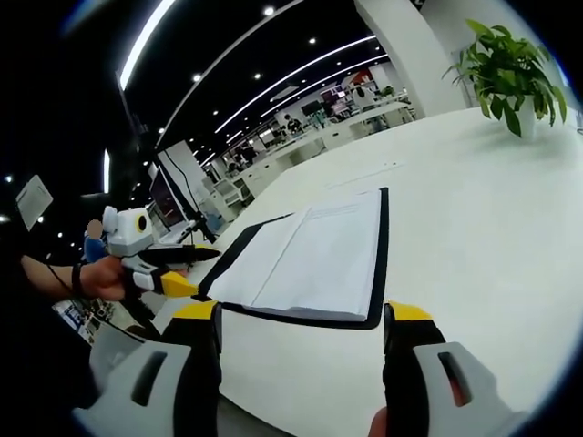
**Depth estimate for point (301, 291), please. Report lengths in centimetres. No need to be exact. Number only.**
26

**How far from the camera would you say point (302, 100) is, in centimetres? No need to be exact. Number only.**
548

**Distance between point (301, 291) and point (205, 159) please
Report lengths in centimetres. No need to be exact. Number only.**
593

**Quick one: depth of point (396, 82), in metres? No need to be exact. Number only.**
4.92

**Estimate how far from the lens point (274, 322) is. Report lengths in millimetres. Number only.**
250

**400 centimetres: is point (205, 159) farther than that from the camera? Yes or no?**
Yes

